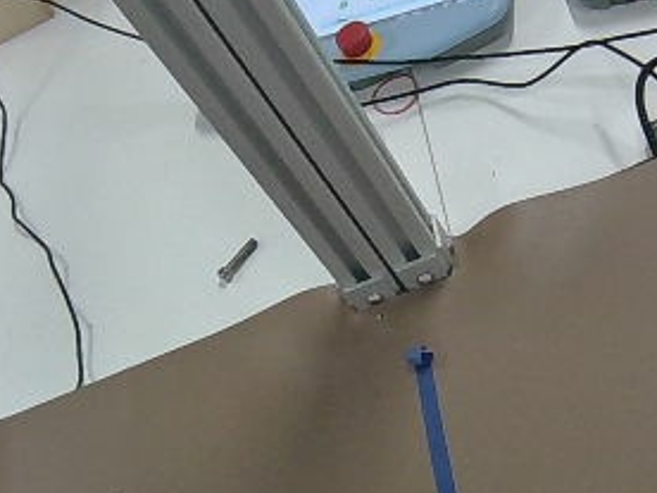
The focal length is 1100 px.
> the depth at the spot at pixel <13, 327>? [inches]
It's about 38.5 inches away.
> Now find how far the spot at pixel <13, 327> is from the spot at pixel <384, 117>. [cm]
I get 37.2 centimeters.
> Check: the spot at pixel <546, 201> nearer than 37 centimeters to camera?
No.
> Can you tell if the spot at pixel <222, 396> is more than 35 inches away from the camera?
No.
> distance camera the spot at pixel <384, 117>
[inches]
36.0 inches.
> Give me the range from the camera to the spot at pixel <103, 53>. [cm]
115.9 centimeters or so.
